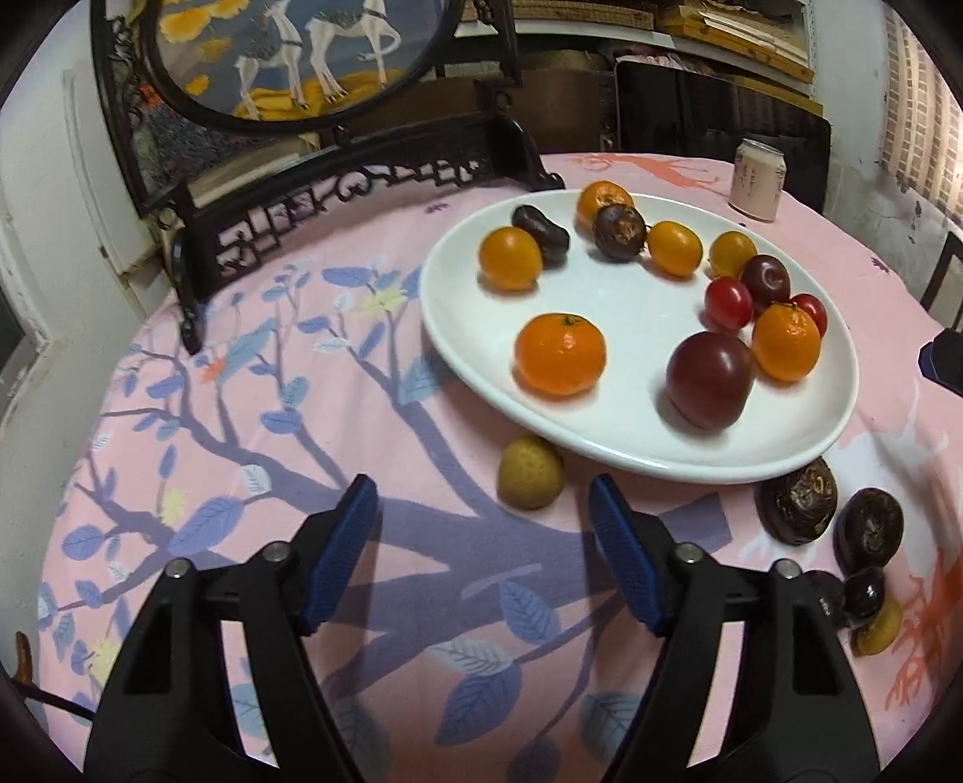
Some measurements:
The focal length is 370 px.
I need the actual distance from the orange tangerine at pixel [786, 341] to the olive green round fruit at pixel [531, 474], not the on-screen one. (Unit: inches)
5.5 inches
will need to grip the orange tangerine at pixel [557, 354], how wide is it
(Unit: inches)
1.5 inches
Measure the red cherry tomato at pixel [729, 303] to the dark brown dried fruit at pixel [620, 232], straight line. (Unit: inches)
3.5 inches
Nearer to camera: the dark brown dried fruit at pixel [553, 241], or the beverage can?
the dark brown dried fruit
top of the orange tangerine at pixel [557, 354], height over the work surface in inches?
1.5 inches
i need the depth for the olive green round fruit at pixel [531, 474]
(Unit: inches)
4.7 inches
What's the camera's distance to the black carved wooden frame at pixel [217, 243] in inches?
10.4 inches
